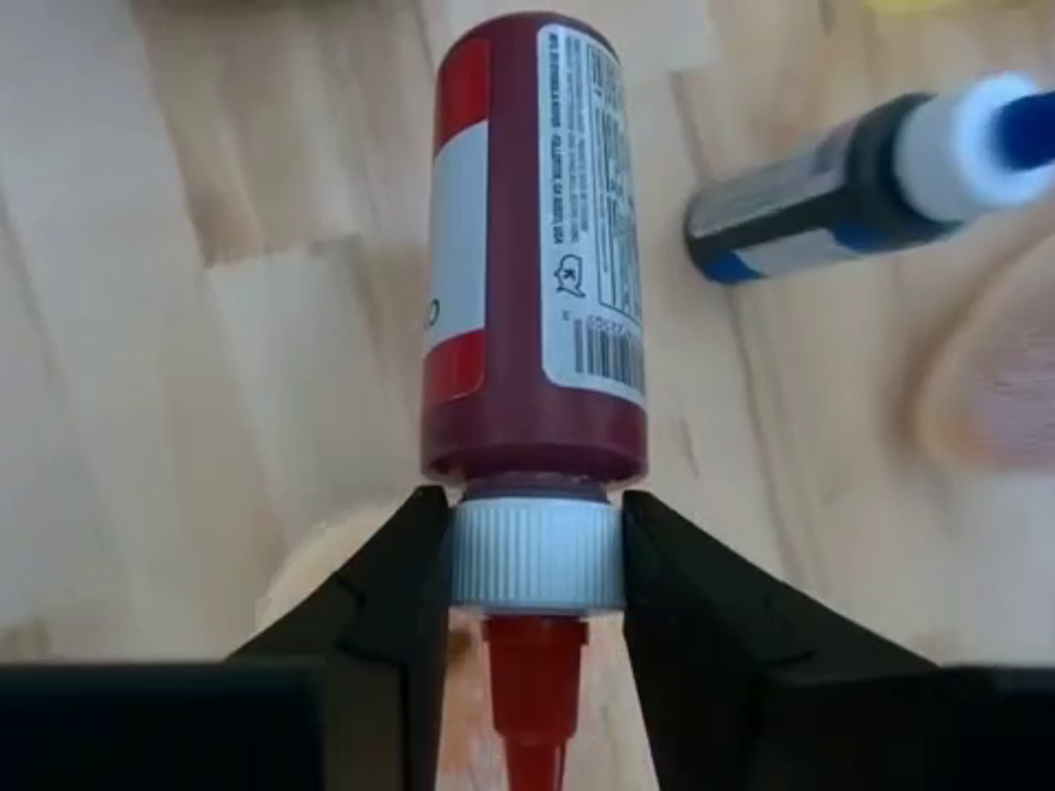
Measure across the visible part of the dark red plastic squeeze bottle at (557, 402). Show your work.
True size ≈ 3.2 cm
Endpoints: (423, 402), (645, 402)
Apparent size = 645 - 423 = 222 px
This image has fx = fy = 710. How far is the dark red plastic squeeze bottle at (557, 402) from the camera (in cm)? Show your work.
Depth = focal length · true size / apparent size = 710 · 3.2 / 222 = 10.2 cm
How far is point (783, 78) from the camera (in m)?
0.24
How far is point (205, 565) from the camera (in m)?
0.20
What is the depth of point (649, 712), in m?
0.09
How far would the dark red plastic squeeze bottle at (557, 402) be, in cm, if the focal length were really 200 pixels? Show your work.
Depth = focal length · true size / apparent size = 200 · 3.2 / 222 = 2.9 cm
